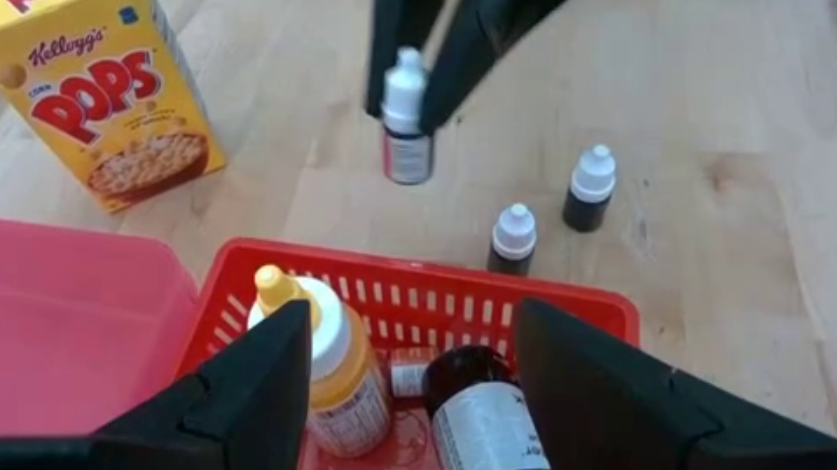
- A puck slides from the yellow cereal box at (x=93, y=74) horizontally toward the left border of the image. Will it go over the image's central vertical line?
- no
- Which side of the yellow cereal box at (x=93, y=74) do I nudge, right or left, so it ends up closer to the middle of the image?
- left
